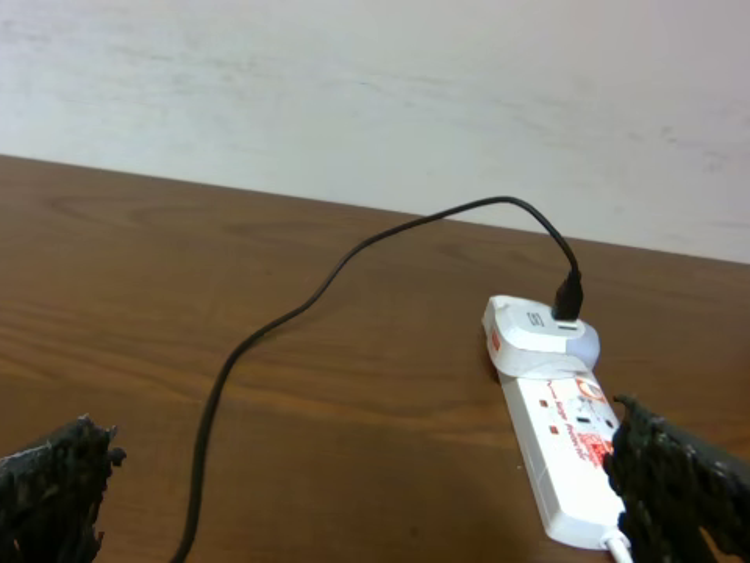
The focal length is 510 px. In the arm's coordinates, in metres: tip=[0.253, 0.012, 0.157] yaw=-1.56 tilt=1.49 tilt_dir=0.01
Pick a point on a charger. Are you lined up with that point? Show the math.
Charger: pixel (544, 349)
Spot straight below the gripper: below the picture
Error right in the picture ≈ 0.140 m
Error up in the picture ≈ 0.203 m
Picture right, in the arm's axes = (cos(yaw), sin(yaw)) = (cos(-1.56), sin(-1.56)) = (0.011, -1.000)
Picture up, in the arm's axes = (-sin(yaw), cos(yaw)) = (1.000, 0.011)
Move = error right × picture right + error up × picture up = 0.140 × (0.011, -1.000) + 0.203 × (1.000, 0.011) = (0.205, -0.138) m
Target = tip + move = (0.253, 0.012) + (0.205, -0.138) = (0.458, -0.126) m
Length of the move = √(0.205² + (-0.138)²) = 0.247 m
Lined up (within 0.02 m)? 0.247 ≥ 0.02, so no
